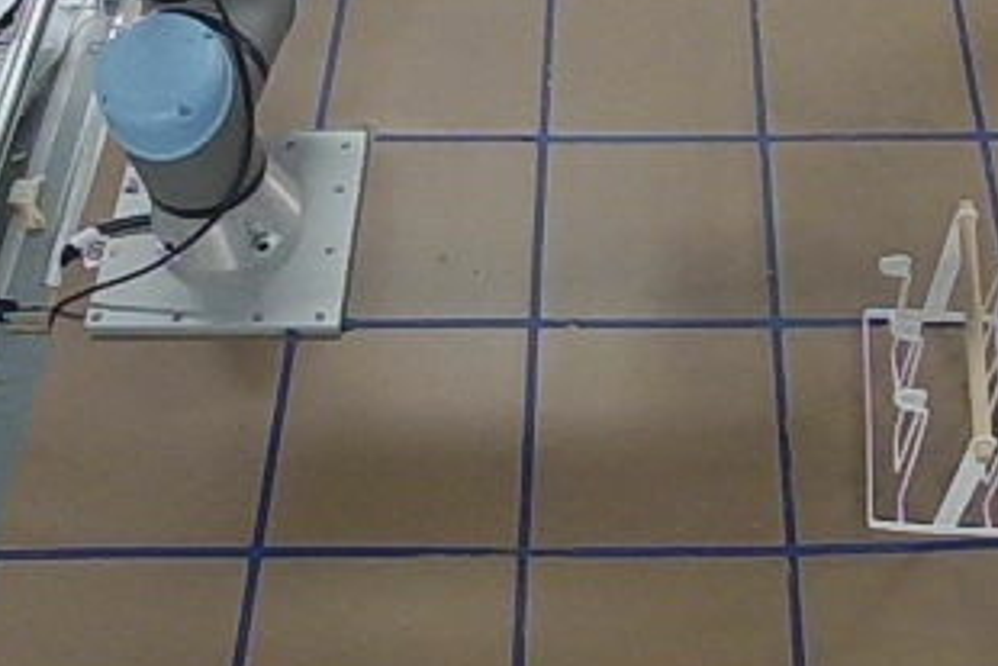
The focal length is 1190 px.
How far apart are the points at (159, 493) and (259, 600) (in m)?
0.147
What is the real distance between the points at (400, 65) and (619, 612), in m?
0.691
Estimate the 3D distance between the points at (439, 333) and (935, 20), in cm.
69.0
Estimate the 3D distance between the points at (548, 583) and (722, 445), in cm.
20.7
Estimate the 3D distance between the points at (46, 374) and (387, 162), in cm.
40.2
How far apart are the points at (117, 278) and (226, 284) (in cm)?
11.1
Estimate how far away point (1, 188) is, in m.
2.178
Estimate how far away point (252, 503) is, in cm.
108.7
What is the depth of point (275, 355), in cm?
116.3
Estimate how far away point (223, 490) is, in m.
1.092
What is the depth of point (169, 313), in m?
1.177
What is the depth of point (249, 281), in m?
1.189
